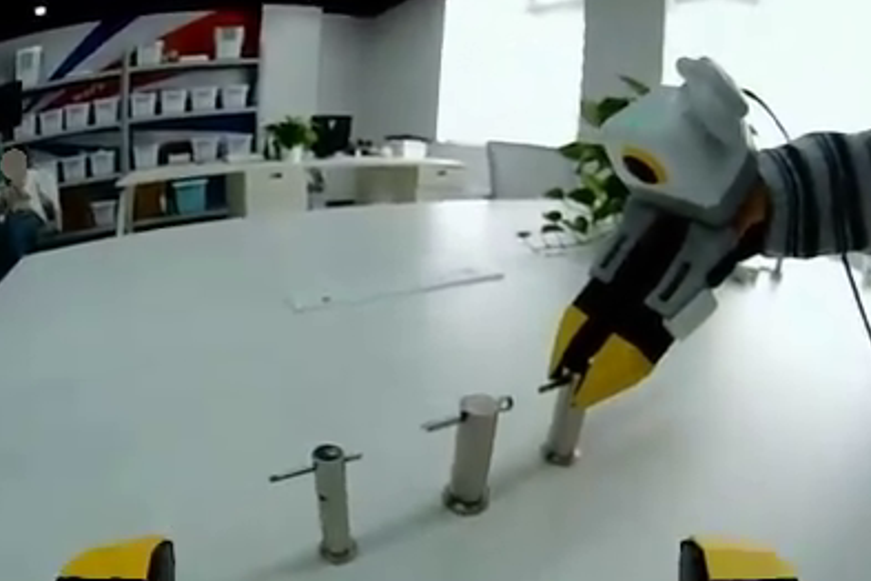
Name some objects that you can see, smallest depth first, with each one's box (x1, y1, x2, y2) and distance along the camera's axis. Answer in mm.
- green potted plant: [541, 75, 649, 242]; 790 mm
- white desk: [117, 157, 463, 235]; 2648 mm
- green potted plant: [266, 118, 317, 162]; 3053 mm
- white storage bin: [64, 102, 91, 131]; 3514 mm
- white storage bin: [60, 153, 86, 184]; 3714 mm
- white storage bin: [131, 91, 157, 120]; 3797 mm
- white storage bin: [160, 89, 188, 115]; 3923 mm
- white storage bin: [215, 27, 246, 60]; 4009 mm
- white storage bin: [133, 142, 160, 171]; 4062 mm
- white storage bin: [188, 86, 217, 113]; 4090 mm
- blue storage bin: [171, 180, 208, 215]; 4178 mm
- white storage bin: [222, 84, 250, 111]; 4264 mm
- white storage bin: [191, 135, 219, 164]; 4354 mm
- white storage bin: [224, 135, 253, 162]; 4512 mm

